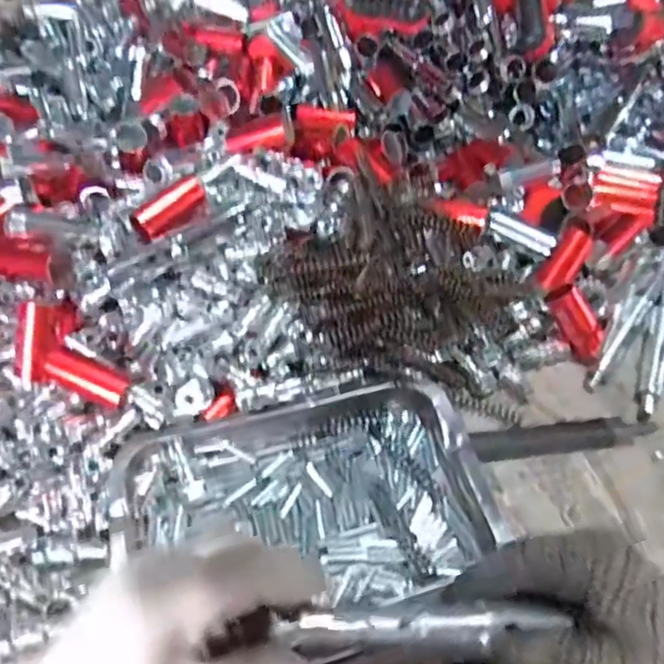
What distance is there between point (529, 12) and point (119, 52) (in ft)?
1.672

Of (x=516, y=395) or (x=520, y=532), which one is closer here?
(x=520, y=532)

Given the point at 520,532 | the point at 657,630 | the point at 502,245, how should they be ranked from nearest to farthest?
the point at 657,630
the point at 520,532
the point at 502,245

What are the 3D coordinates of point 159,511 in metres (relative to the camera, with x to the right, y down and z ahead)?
(-0.123, 0.129, 0.447)

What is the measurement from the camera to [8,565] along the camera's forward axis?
428mm

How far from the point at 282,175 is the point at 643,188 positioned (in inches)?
15.49

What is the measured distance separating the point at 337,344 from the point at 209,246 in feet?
0.440

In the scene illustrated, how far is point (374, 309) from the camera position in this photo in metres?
0.516

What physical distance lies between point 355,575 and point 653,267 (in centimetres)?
40.9

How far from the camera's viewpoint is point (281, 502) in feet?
1.491

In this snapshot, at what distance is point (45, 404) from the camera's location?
46.8cm

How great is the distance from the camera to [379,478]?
46.7 cm

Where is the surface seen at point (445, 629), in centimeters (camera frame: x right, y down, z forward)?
(5.0, 13.1, 27.5)

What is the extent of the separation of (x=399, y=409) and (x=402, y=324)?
0.076m

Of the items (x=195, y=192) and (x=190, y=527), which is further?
(x=195, y=192)

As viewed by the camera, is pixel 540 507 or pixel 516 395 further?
pixel 516 395

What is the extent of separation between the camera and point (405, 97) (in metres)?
0.738

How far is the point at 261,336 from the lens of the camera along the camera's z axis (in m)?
0.492

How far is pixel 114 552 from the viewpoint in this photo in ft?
1.376

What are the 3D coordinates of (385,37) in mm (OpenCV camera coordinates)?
(67, -365, 771)

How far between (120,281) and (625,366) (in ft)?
1.388

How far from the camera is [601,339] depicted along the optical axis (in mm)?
531

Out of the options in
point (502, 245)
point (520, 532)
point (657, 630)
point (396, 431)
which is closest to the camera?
point (657, 630)
